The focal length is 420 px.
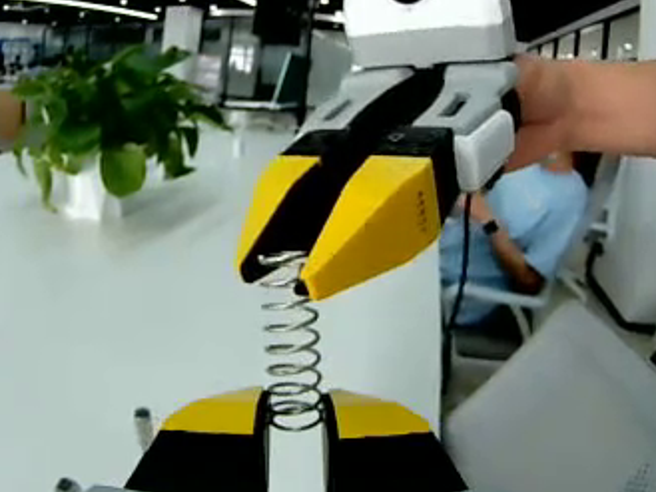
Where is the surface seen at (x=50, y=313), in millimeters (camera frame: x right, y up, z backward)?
(-302, -81, -388)

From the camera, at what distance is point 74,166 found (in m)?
0.576

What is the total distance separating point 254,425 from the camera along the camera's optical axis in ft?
0.296

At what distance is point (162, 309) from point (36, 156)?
400 mm

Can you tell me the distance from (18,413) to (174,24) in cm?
620.0

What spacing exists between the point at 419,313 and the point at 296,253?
0.451 metres

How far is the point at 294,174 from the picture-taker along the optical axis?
132mm

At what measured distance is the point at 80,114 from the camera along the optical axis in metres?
0.525

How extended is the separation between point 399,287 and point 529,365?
316 mm

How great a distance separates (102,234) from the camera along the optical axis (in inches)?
23.50

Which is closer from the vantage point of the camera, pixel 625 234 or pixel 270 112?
pixel 270 112

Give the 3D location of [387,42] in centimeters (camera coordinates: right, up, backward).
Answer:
(2.8, 8.9, -17.1)

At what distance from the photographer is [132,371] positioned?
13.68 inches

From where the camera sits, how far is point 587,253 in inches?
110.25

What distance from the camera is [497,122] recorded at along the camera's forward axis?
131mm

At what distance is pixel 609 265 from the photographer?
2.453 meters

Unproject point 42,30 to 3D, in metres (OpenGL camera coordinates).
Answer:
(-4.303, 3.252, -4.713)

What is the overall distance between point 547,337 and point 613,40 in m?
4.587

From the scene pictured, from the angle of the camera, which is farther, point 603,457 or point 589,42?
point 589,42

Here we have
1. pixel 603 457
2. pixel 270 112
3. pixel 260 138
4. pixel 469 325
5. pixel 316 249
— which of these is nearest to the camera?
pixel 316 249

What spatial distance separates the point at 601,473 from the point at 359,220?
0.761ft

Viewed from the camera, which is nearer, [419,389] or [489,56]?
[489,56]

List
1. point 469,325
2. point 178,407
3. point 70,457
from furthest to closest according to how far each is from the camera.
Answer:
point 469,325
point 178,407
point 70,457
